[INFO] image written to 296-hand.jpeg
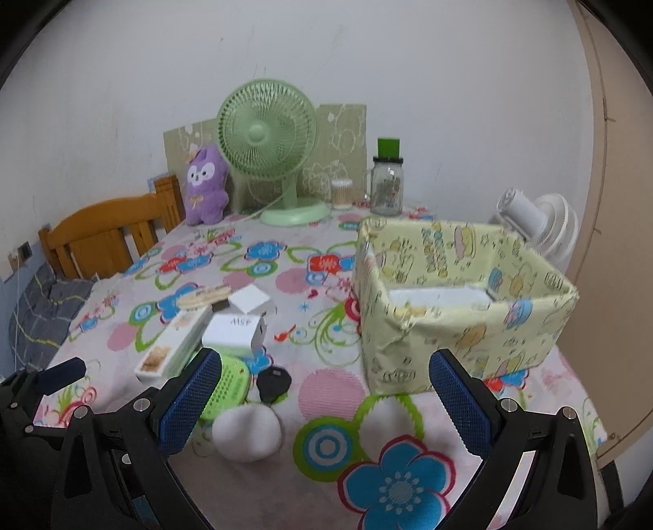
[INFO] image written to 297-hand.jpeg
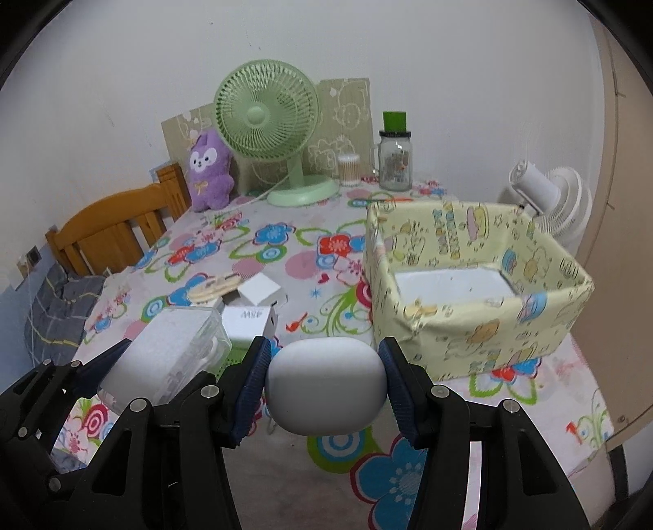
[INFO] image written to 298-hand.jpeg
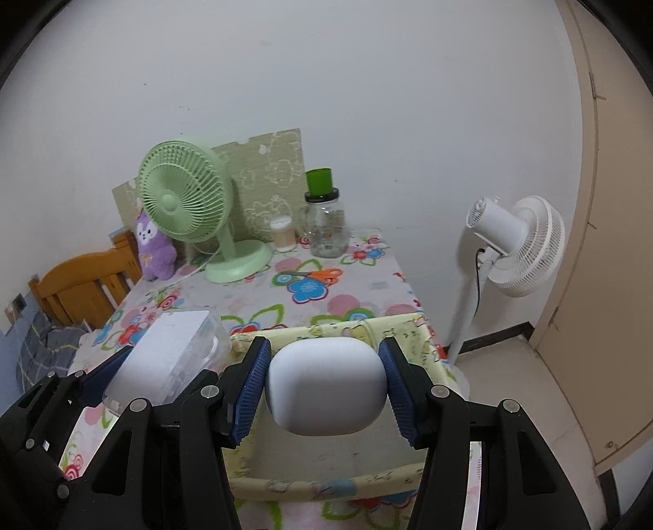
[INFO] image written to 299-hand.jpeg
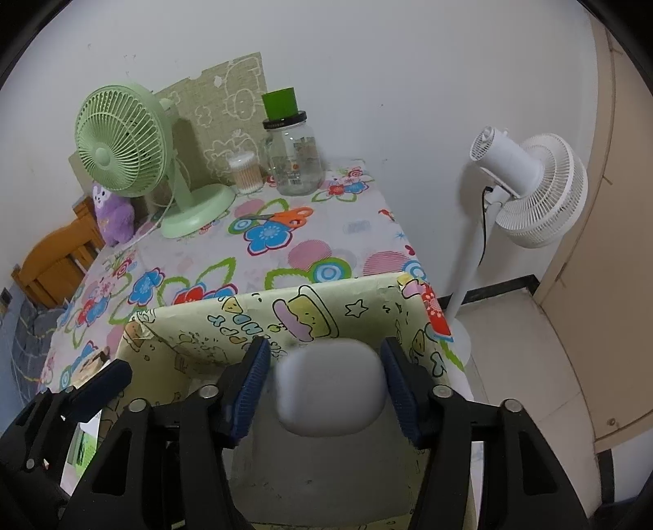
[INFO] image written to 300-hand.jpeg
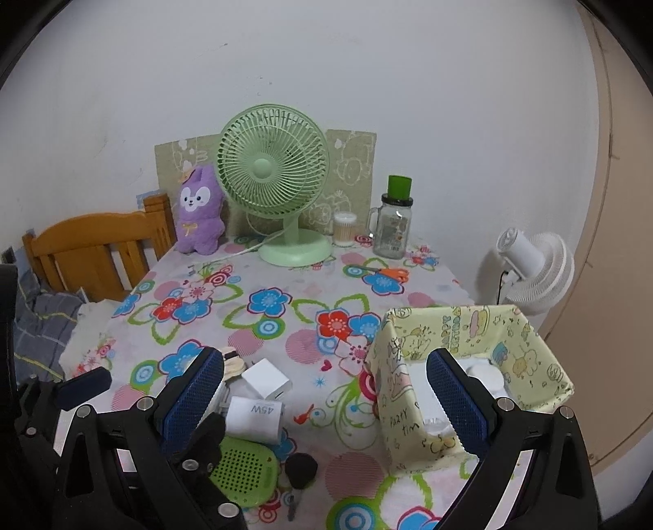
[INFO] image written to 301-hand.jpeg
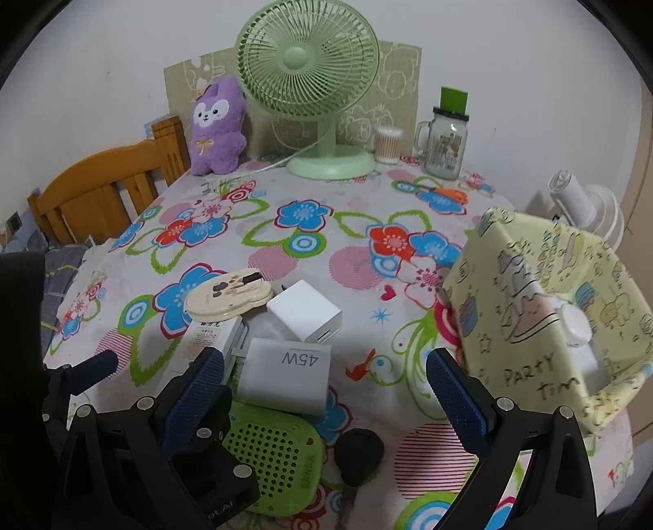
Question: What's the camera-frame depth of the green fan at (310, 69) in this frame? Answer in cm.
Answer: 24.4

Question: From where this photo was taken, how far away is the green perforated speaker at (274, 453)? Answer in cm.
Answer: 12.6

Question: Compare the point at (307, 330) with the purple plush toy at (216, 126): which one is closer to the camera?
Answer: point at (307, 330)

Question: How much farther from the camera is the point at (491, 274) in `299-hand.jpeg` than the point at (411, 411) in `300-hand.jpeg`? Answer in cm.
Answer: 74.6

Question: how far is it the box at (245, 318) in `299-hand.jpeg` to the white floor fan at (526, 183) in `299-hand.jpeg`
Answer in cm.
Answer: 55.1

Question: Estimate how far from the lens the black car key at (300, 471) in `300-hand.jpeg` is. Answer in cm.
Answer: 18.8

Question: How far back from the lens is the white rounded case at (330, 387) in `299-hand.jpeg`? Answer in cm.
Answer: 9.5

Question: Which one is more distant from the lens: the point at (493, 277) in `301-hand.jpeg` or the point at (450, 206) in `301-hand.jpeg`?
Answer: point at (450, 206) in `301-hand.jpeg`

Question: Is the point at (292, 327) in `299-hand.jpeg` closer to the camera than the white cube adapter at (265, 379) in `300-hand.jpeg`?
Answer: yes

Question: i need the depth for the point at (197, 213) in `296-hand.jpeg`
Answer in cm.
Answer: 57.7

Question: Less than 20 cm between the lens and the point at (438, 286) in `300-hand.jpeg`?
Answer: no

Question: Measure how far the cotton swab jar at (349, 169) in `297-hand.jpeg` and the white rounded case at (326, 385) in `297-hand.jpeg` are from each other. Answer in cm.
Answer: 56.4

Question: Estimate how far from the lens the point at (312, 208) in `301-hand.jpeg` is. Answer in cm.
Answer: 33.0

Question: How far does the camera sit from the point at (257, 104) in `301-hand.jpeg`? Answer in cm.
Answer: 31.9

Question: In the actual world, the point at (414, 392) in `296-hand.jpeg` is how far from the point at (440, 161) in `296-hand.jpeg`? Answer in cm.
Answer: 67.4

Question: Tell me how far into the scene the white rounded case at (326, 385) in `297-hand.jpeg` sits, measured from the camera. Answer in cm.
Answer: 9.4

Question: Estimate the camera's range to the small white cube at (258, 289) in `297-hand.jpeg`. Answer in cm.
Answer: 28.1

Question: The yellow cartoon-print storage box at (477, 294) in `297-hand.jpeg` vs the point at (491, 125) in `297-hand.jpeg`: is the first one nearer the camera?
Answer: yes

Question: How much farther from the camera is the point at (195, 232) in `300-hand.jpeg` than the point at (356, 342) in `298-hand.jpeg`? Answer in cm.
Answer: 42.0

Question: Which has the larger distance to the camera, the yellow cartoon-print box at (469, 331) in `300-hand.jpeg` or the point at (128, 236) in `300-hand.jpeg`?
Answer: point at (128, 236) in `300-hand.jpeg`

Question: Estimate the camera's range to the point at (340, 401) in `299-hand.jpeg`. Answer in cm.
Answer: 9.2

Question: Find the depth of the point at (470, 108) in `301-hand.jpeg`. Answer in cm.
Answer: 41.9

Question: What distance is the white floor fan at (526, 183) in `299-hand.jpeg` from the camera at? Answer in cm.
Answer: 36.0

